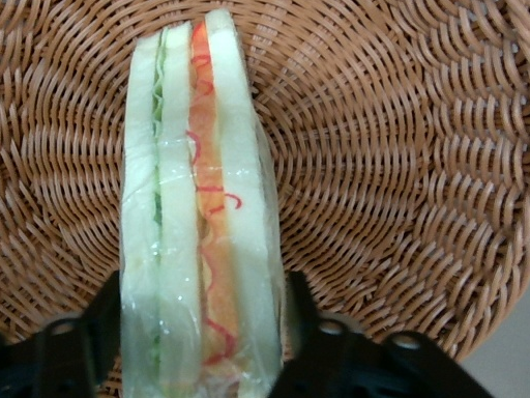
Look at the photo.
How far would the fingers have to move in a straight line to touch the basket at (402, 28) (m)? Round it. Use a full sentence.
The distance from the fingertips to the basket at (402, 28) is 0.14 m.
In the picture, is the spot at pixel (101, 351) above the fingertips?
No.
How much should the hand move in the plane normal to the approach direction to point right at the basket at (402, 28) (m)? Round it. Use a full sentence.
The in-plane displacement from the gripper axis to the basket at (402, 28) amounts to 0.09 m to the right and 0.11 m up.
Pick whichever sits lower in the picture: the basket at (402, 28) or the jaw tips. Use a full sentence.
In the picture, the jaw tips appear lower than the basket at (402, 28).
